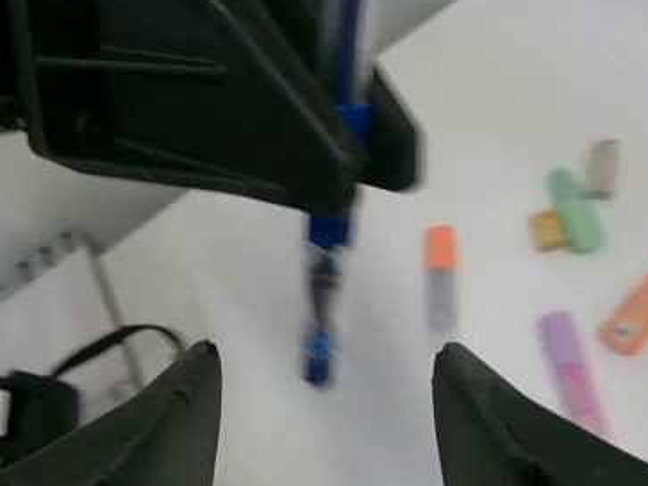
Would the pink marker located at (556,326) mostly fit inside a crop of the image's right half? yes
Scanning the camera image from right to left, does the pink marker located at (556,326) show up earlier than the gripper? yes
